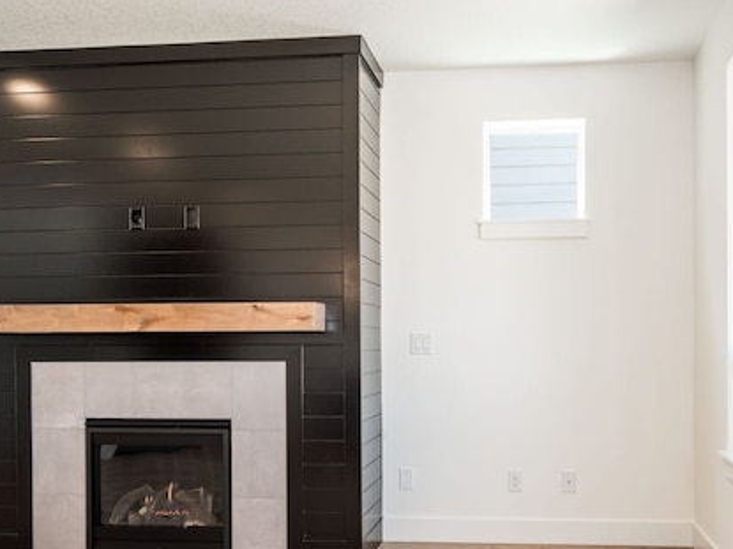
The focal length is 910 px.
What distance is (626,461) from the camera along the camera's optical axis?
506 centimetres

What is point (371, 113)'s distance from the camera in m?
5.03

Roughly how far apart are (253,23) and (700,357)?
2.90m

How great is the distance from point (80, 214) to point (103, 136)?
430mm

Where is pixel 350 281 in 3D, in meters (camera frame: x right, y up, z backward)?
(-0.08, -0.04, -4.64)

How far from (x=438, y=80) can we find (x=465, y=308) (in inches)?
52.0

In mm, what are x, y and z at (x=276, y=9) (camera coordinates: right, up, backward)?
(-419, 1233, -4298)

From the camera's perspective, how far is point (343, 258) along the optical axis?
4641 mm

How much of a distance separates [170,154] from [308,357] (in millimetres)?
1296

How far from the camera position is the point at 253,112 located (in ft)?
15.6

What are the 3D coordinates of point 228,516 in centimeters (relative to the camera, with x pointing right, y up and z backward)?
(-71, -125, -466)

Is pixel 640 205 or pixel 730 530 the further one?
pixel 640 205

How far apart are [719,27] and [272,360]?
8.84 feet

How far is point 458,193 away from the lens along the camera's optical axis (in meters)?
5.24

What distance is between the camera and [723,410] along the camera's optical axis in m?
4.24

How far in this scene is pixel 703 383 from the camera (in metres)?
4.74

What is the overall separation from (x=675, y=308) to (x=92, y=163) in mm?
3284

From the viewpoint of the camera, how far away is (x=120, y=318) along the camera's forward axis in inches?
182

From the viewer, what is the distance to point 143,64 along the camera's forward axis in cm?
485
